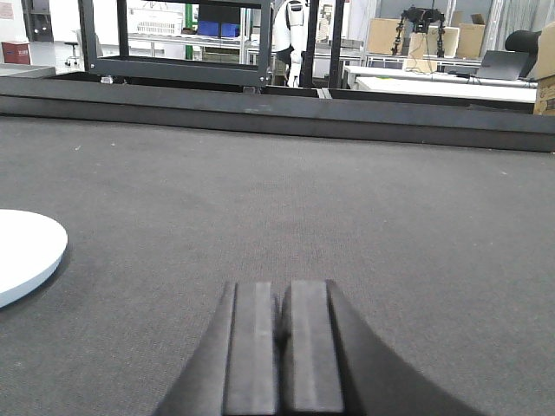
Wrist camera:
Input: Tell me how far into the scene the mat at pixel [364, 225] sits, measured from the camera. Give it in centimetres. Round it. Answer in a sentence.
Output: The depth of the mat at pixel [364, 225] is 54 cm.
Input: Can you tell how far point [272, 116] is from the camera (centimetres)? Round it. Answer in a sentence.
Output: Seen from the camera, point [272, 116] lies at a depth of 93 cm.
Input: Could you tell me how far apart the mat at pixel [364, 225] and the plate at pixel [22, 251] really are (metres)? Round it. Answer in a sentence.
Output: Measured point to point, the mat at pixel [364, 225] and the plate at pixel [22, 251] are 0.38 m apart.
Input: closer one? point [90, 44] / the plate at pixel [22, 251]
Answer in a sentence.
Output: Between point [90, 44] and the plate at pixel [22, 251], the one that comes first in depth is the plate at pixel [22, 251].
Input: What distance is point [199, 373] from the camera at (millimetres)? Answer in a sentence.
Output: From the viewpoint of this photo, point [199, 373] is 80 mm away.
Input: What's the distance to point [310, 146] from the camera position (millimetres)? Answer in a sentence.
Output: From the viewpoint of this photo, point [310, 146] is 866 mm away.
